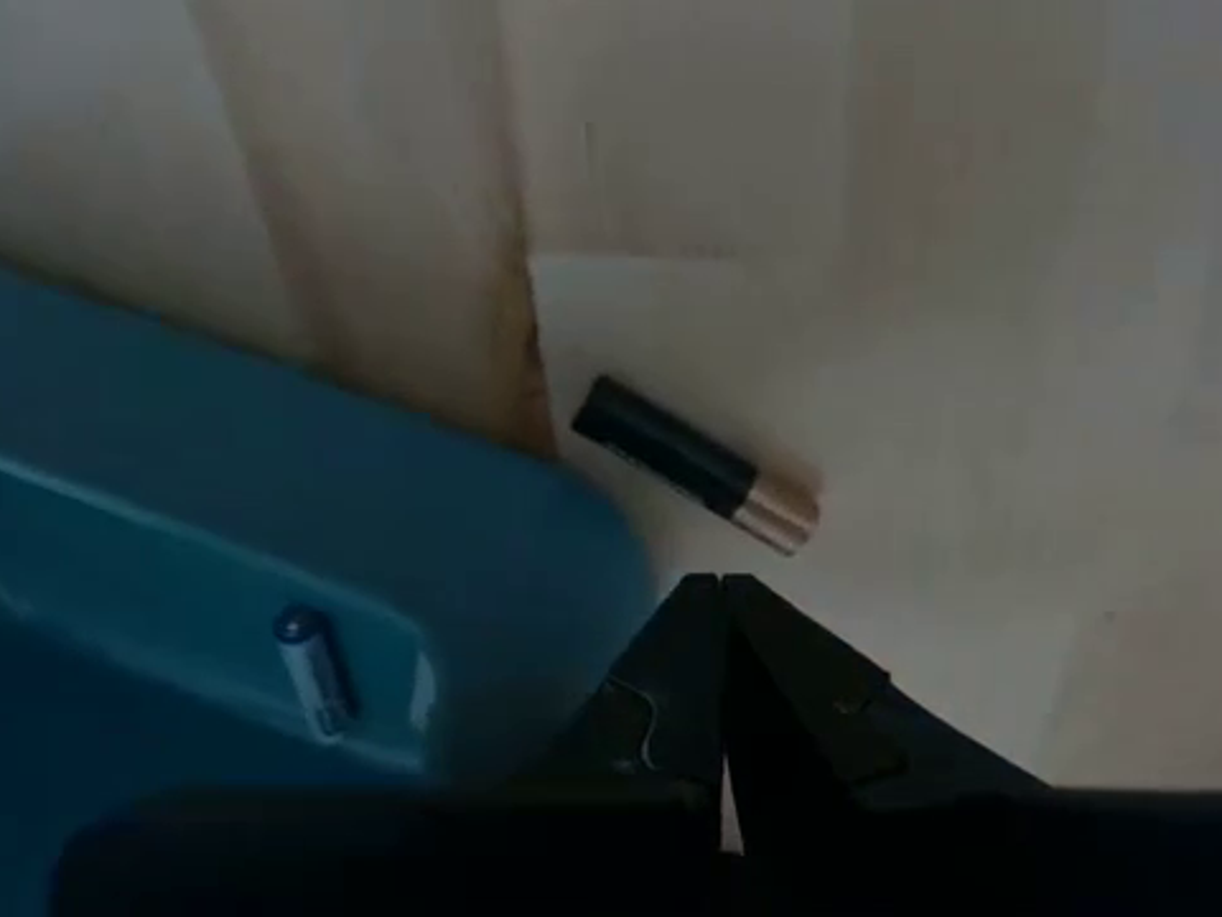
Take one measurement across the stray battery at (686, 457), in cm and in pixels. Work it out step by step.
Actual size ≈ 4.5 cm
Edge pixels: (585, 399), (815, 531)
Size in the image = sqrt((815 - 585)^2 + (531 - 399)^2) = 265 px
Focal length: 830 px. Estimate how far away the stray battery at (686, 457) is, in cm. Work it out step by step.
Depth = focal length * actual size / size in the image = 830 * 4.5 / 265 = 14.1 cm
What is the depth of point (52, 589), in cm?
19.9
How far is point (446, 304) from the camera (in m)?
0.136
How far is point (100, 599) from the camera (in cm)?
19.8
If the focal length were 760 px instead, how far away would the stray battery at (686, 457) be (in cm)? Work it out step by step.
Depth = focal length * actual size / size in the image = 760 * 4.5 / 265 = 12.9 cm
